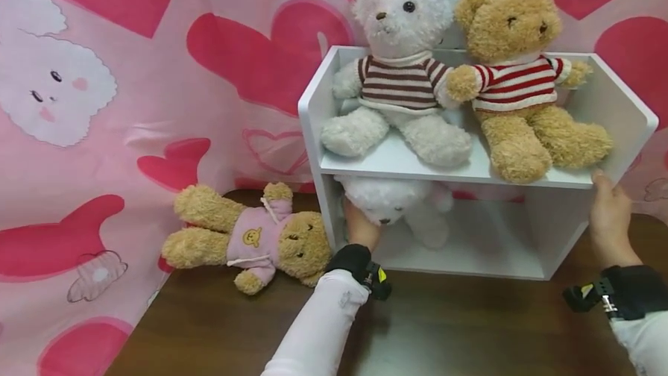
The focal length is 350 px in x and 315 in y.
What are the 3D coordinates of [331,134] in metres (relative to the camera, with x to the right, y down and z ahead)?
(-0.002, -0.079, 0.456)

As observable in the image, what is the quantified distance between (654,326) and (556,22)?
15.17 inches

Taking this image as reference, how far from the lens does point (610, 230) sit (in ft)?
1.223

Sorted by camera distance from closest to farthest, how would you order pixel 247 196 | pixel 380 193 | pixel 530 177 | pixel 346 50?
pixel 530 177 → pixel 380 193 → pixel 346 50 → pixel 247 196

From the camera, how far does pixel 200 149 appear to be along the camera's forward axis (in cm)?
69.2

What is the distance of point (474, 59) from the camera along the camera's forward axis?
0.436 meters

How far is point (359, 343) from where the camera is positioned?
590mm

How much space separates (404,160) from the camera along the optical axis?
18.49 inches

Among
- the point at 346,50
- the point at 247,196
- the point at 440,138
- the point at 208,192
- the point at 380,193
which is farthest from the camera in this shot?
the point at 247,196

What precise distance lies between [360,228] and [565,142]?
319mm

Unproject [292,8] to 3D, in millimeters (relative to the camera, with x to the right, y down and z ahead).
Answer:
(-60, -288, 490)

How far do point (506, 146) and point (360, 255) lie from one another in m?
0.260

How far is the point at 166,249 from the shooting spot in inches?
24.10

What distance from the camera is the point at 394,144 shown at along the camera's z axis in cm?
49.9

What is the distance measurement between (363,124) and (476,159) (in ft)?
0.547

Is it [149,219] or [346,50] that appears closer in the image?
[346,50]

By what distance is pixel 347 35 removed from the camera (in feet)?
1.719

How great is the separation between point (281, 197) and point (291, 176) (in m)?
0.103

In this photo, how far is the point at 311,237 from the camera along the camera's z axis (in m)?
0.637

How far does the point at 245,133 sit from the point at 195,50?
8.20 inches

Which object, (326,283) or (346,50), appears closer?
(326,283)

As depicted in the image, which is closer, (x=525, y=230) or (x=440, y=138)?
(x=440, y=138)

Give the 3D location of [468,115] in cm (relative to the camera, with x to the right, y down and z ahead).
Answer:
(21.4, -12.9, 52.2)
